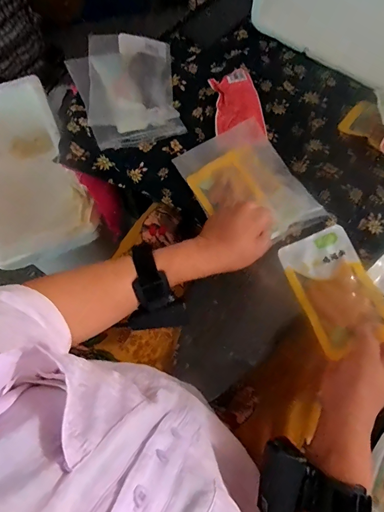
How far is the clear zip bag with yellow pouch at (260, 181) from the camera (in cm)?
44.1
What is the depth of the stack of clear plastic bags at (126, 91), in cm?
51.3
